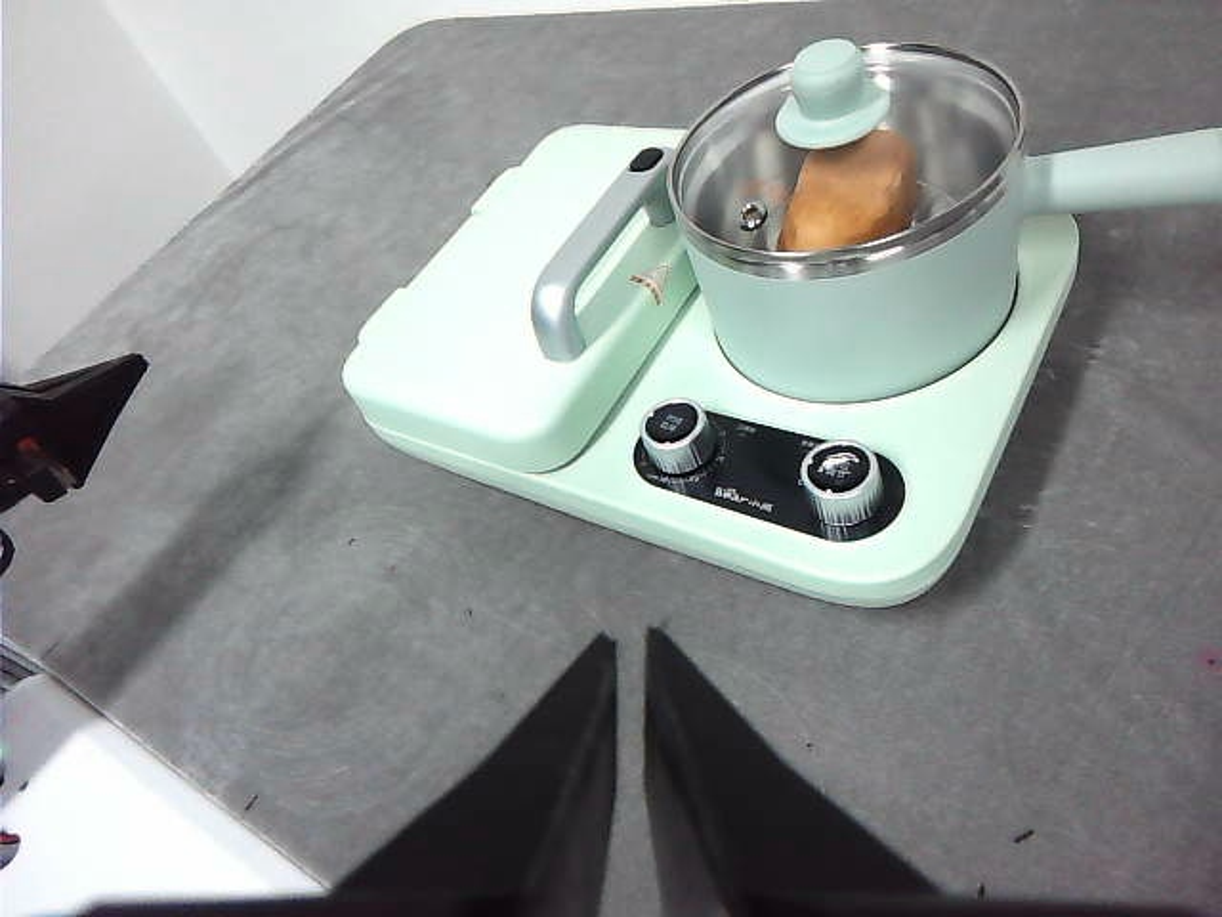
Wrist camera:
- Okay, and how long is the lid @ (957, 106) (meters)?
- approximately 0.153 m
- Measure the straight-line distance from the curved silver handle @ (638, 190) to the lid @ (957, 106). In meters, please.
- approximately 0.157 m
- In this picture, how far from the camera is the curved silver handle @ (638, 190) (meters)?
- approximately 0.452 m
